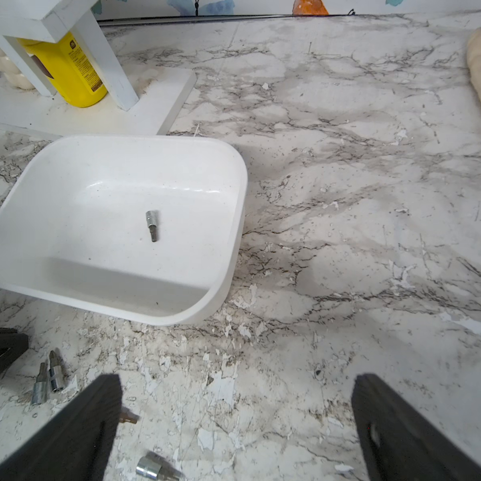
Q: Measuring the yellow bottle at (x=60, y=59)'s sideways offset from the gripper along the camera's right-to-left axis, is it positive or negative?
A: positive
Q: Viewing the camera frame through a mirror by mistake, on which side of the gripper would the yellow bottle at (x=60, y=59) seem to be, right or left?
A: right
